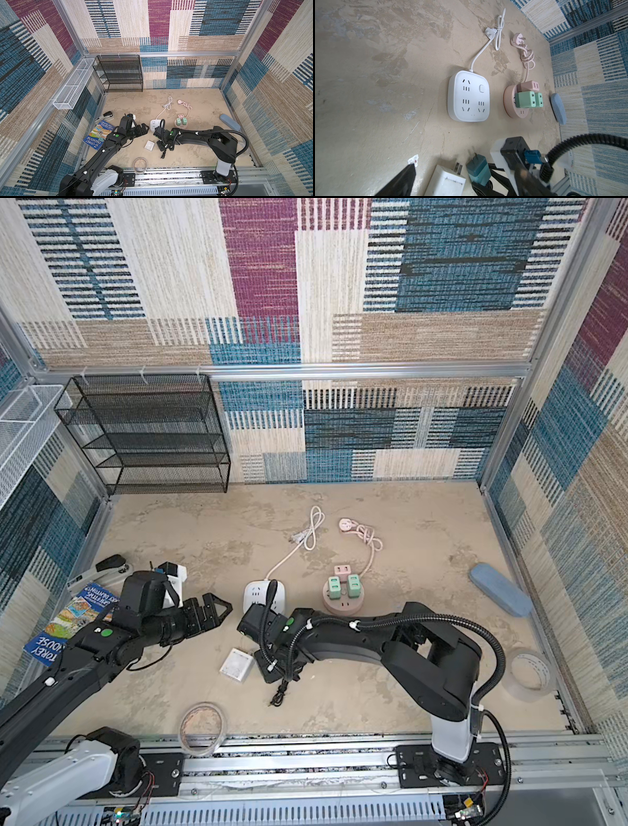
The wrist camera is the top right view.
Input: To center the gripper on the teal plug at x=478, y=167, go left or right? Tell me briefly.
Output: Right, judging by the image.
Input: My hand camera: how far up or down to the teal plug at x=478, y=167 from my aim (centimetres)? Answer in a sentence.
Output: You need 13.2 centimetres down.
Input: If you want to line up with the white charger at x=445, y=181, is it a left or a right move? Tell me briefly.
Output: Confirmed: left.
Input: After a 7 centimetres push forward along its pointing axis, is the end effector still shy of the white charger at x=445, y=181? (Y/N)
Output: N
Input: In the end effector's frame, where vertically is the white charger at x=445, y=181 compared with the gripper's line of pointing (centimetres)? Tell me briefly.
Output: 10.5 centimetres down relative to the gripper axis.
